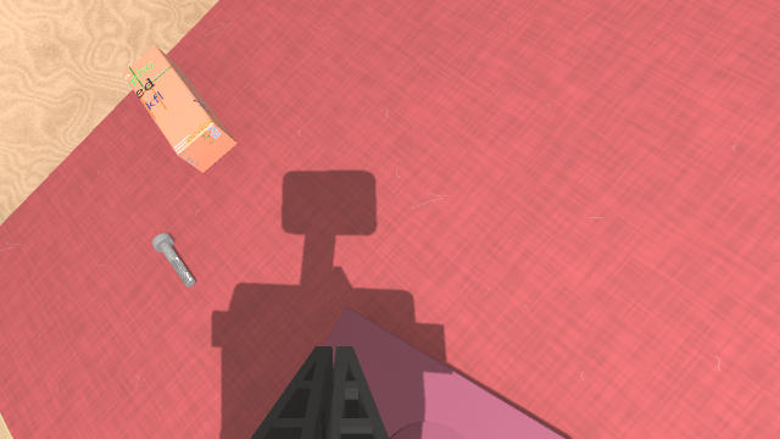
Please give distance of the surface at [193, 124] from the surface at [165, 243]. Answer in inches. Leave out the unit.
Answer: 2.9
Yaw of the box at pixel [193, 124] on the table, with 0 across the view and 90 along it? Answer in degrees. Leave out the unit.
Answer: 52
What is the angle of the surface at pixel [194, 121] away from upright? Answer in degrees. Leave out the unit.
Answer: 90
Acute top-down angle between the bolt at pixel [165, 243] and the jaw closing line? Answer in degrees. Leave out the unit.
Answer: 49
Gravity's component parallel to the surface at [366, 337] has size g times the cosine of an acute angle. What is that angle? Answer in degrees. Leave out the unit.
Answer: 90
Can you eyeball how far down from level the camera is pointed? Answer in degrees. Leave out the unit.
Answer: 64
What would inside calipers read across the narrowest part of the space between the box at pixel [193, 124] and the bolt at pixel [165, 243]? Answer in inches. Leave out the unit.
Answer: 1.7
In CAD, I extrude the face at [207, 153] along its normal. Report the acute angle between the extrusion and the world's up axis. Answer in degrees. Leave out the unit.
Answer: 90
